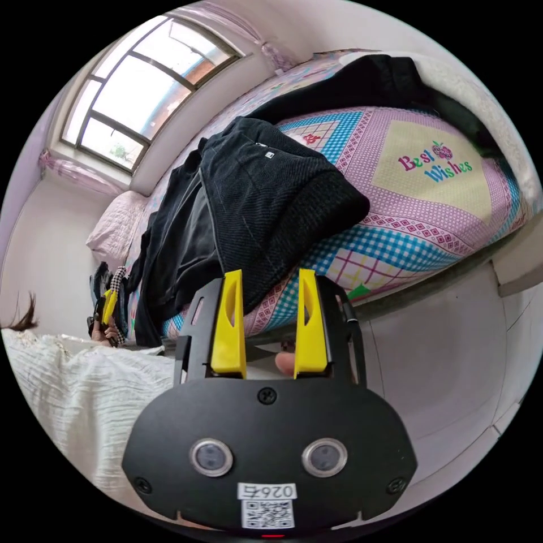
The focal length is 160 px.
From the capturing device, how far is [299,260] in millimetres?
170

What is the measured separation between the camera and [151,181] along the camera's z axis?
55.25 inches

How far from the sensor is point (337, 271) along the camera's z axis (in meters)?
0.147

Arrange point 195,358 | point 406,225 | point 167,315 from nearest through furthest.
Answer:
point 195,358
point 406,225
point 167,315

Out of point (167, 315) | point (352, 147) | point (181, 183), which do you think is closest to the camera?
point (352, 147)

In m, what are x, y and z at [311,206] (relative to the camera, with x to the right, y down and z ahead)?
(0.036, -0.069, 0.146)

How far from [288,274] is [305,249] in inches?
1.34

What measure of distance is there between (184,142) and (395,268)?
6.609ft

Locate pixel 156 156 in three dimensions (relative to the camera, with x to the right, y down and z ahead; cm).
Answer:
(-127.9, -129.9, 117.0)

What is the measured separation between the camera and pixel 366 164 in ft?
0.486

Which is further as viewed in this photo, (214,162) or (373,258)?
(214,162)

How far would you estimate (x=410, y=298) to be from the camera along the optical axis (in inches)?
8.77

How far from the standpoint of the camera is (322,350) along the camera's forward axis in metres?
0.066

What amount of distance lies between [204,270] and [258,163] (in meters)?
0.194

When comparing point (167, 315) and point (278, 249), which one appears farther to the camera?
point (167, 315)

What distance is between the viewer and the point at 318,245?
0.167 meters

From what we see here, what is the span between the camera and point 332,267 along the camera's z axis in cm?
15.0

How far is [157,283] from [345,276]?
0.402m

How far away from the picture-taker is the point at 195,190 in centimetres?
34.8

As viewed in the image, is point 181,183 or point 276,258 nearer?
point 276,258

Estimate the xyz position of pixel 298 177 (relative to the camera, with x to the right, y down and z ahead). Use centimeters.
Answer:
(2.7, -10.6, 15.2)

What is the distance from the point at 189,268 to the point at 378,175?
308 mm

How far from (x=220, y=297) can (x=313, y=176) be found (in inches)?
5.61
